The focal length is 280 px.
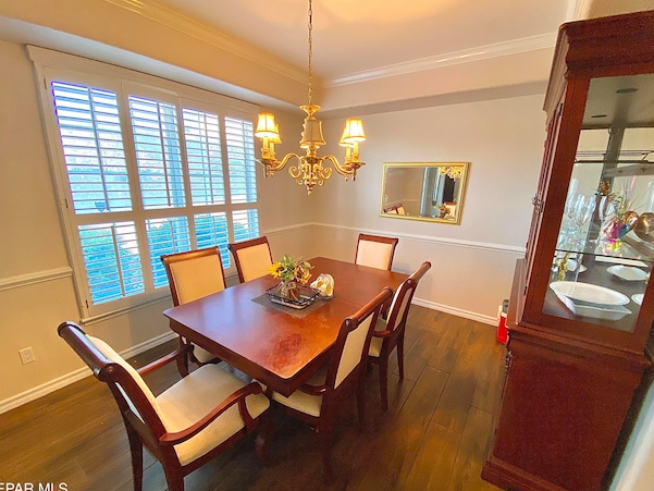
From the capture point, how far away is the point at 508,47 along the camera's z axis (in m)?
2.34

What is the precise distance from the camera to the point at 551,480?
4.36 feet

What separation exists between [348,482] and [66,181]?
2.68 m

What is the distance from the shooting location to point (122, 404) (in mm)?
1202

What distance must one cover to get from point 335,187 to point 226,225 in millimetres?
1654

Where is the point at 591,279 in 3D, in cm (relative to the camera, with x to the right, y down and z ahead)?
(132, 17, 137)

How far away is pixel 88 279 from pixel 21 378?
0.77 meters

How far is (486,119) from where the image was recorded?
284cm

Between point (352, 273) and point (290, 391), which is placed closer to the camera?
point (290, 391)

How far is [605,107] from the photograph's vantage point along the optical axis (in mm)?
1184

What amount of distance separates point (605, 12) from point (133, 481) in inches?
122

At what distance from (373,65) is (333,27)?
0.82 metres

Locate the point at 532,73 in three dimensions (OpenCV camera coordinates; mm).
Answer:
(1670, -1390, 2278)

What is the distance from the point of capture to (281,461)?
5.09 feet

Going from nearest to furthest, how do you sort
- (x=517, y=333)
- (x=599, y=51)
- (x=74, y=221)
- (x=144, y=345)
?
(x=599, y=51)
(x=517, y=333)
(x=74, y=221)
(x=144, y=345)

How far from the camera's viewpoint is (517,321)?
133 cm

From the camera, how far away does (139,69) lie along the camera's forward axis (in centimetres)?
227

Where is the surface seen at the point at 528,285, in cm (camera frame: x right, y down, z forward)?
(93, 19, 128)

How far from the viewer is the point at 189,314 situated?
1689 mm

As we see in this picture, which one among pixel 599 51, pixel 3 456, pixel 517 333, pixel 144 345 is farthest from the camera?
pixel 144 345

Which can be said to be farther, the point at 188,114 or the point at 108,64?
the point at 188,114

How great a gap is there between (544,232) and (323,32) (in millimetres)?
2187
